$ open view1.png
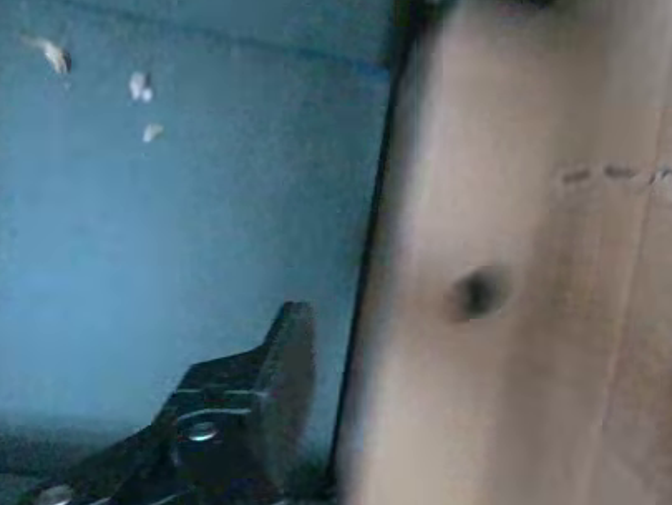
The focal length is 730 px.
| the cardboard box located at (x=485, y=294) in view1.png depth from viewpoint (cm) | 27 |
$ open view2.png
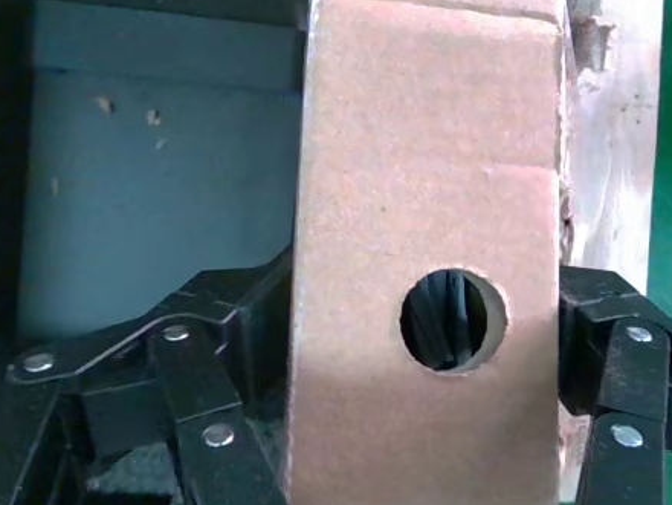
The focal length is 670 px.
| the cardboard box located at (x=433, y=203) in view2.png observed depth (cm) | 12 |
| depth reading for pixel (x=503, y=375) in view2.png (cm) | 12 |
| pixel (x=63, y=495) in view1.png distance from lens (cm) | 10 |
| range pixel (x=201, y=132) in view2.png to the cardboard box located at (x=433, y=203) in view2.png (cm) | 34 |
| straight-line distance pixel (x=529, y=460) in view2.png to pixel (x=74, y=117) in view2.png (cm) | 39 |
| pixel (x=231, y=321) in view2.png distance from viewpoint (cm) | 12 |
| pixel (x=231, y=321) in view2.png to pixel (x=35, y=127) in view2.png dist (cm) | 37 |
